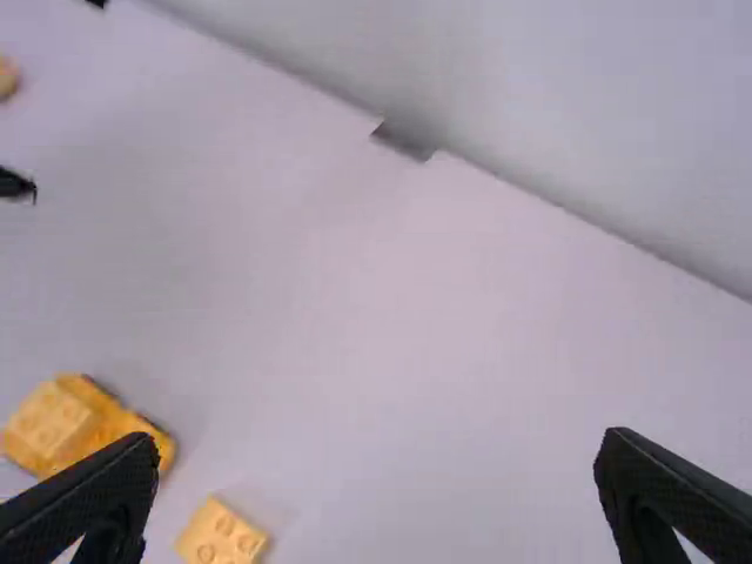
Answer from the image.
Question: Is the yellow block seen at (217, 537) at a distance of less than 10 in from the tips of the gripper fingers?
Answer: Yes

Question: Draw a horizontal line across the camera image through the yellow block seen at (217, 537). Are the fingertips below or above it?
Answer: Above

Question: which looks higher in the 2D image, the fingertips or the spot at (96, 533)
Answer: The fingertips

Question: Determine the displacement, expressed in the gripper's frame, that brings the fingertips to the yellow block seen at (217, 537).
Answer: Left 3.6 in / down 6.5 in / forward 3.9 in

